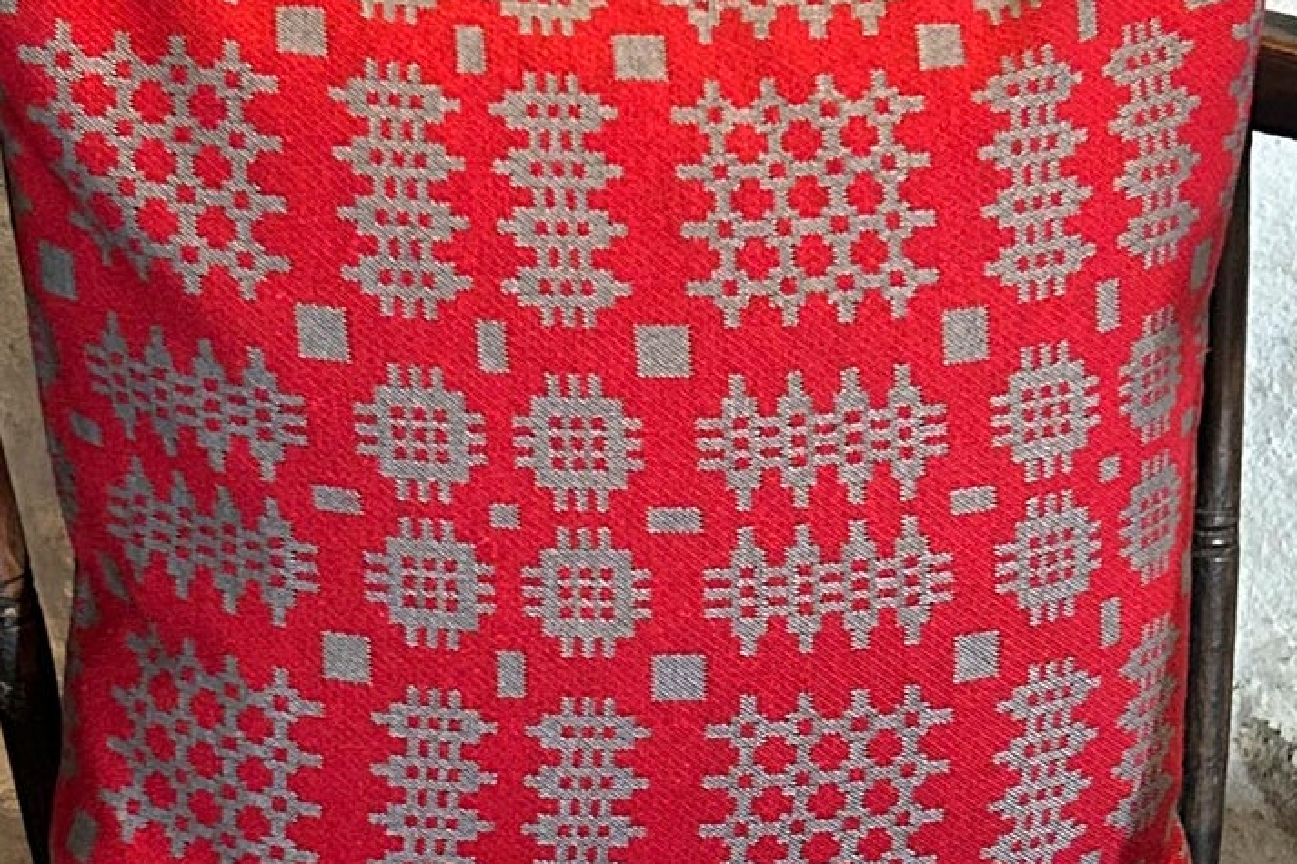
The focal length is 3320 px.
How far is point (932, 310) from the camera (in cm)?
94.1
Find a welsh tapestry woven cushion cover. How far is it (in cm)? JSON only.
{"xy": [615, 452], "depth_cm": 95.2}
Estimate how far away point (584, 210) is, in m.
0.937
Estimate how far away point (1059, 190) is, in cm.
93.9
